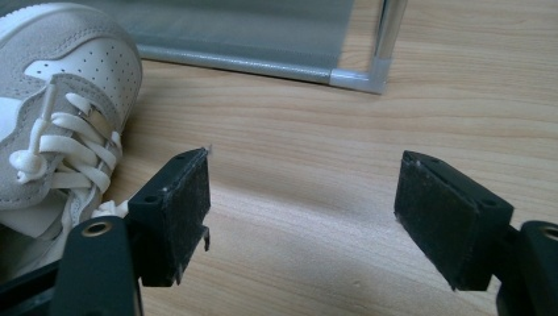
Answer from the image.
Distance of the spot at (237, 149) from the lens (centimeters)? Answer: approximately 16.9 centimeters
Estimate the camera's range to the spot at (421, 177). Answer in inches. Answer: approximately 3.4 inches
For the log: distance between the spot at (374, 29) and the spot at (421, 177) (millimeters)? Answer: approximately 184 millimeters
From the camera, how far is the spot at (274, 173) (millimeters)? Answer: approximately 158 millimeters
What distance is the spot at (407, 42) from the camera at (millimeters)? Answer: approximately 217 millimeters
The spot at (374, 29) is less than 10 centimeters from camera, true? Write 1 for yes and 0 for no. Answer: 0
